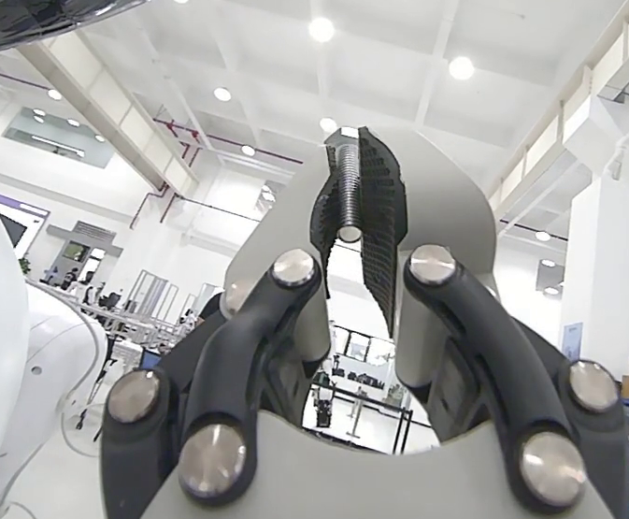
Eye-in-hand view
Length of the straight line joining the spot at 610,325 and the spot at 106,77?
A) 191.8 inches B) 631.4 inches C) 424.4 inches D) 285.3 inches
D
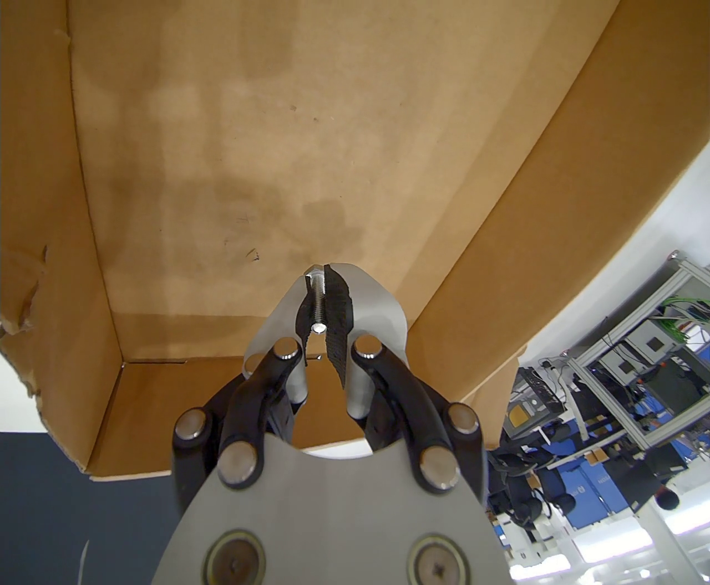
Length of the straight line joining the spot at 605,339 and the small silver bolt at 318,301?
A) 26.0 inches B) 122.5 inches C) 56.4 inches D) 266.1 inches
B
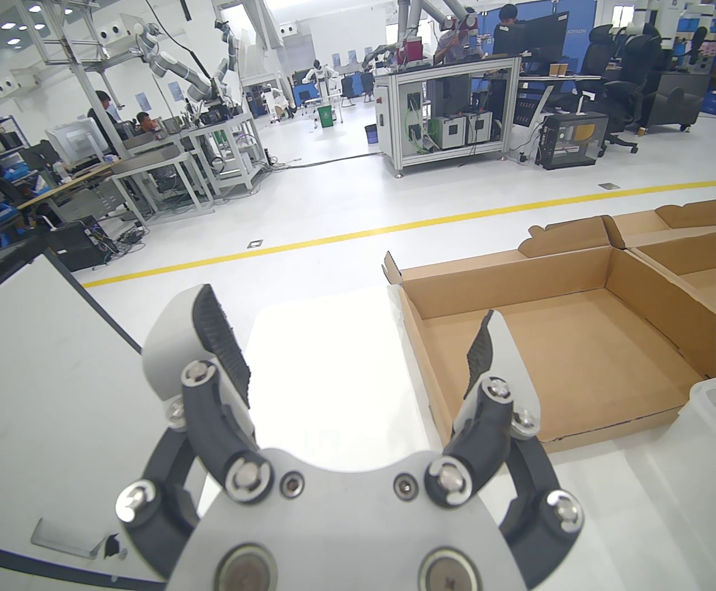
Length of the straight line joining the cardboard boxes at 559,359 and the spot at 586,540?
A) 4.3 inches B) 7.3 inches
B
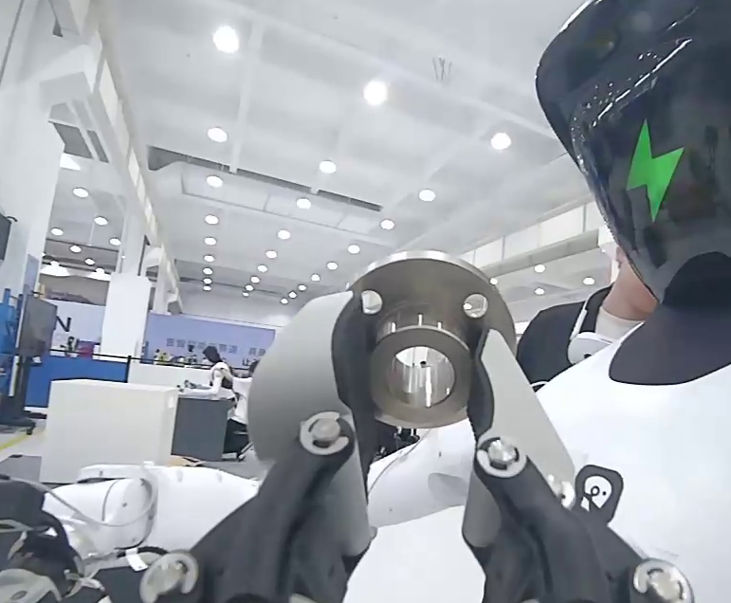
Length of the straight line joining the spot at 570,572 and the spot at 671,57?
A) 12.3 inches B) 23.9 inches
A
